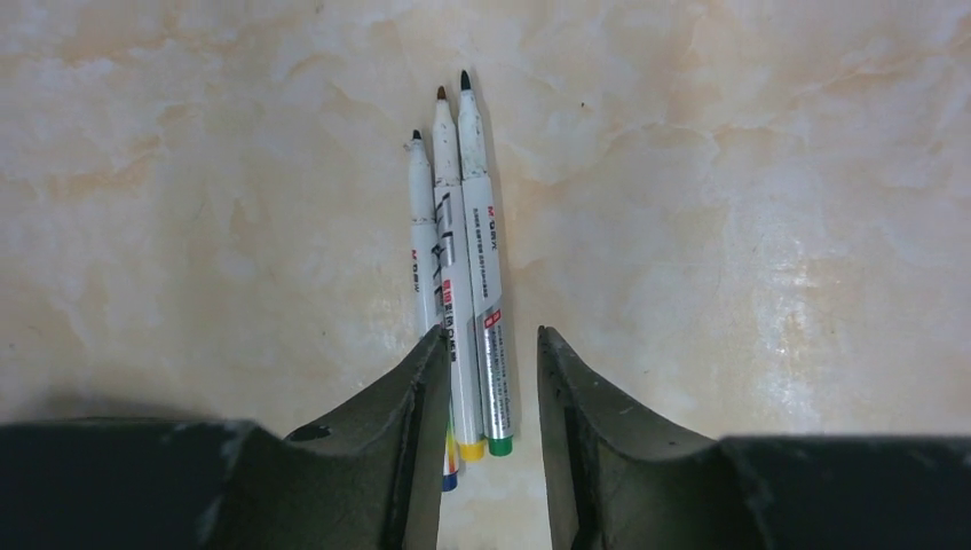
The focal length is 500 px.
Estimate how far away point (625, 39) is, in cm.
16.2
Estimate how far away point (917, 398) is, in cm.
16.2
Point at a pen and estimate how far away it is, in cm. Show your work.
Pixel: (476, 183)
Edge pixels: (466, 72), (502, 455)
Size in the image = sqrt((502 - 466)^2 + (455 - 72)^2) = 385 px
Real size ≈ 13.5 cm
Depth = focal length * real size / size in the image = 500 * 13.5 / 385 = 17.5 cm
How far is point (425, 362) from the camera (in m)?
0.109
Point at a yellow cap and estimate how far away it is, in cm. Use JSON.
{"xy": [473, 452], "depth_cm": 18.0}
